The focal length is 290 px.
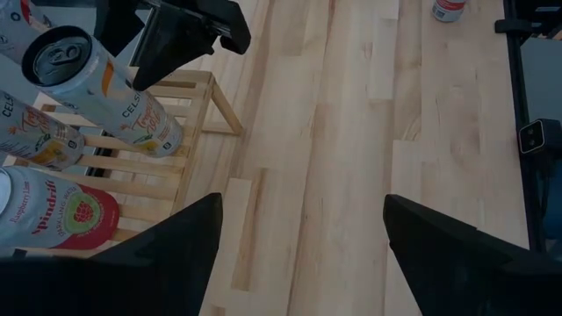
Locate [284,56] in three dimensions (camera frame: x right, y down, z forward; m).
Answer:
(0.004, -0.214, 0.583)

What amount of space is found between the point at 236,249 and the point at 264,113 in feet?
0.826

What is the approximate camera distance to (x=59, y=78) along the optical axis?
20.4 cm

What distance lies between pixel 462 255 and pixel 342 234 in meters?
0.401

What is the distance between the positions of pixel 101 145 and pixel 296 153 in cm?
29.6

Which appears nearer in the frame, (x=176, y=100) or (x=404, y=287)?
(x=404, y=287)

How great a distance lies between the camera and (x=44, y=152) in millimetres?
314

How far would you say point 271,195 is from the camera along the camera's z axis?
0.488m

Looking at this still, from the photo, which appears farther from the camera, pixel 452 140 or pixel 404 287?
pixel 452 140

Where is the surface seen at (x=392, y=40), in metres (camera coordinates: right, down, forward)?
(0.218, -0.240, 0.565)

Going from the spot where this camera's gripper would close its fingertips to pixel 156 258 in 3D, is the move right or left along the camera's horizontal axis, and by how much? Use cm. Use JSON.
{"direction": "left", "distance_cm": 3.7}

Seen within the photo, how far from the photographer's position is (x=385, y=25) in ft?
1.900

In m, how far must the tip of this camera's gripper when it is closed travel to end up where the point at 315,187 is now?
0.378

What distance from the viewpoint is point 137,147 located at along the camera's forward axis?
302 millimetres

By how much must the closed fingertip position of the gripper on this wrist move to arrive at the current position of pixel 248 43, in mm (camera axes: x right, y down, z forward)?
(-42, -130, 159)

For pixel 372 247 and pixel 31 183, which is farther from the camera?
pixel 372 247

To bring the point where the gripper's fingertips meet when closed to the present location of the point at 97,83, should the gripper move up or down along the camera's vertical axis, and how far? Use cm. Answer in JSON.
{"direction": "up", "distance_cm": 7.9}

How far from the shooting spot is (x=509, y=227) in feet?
1.404

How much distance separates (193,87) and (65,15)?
95.07 inches

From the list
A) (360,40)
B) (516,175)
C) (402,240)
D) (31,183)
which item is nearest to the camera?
(402,240)

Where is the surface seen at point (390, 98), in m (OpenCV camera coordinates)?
(0.198, -0.115, 0.523)

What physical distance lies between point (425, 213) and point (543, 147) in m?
0.475

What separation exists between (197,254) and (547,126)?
0.539 m

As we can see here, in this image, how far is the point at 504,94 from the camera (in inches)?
19.64

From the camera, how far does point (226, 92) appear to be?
570mm

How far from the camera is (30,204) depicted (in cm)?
22.4

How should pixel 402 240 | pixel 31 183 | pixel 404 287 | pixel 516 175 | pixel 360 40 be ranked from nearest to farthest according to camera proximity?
pixel 402 240
pixel 31 183
pixel 404 287
pixel 516 175
pixel 360 40
